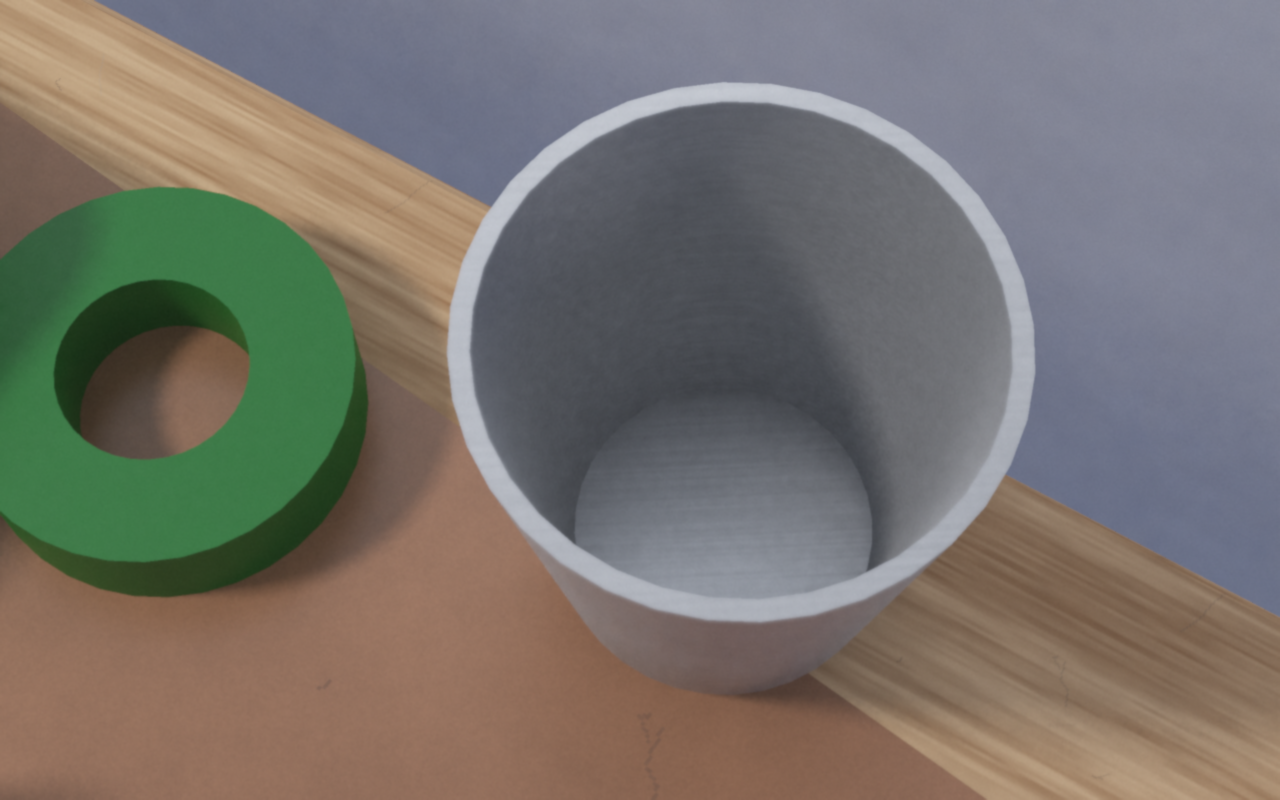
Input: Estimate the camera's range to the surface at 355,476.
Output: 39 centimetres
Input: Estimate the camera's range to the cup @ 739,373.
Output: 39 centimetres
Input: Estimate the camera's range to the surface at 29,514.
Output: 37 centimetres
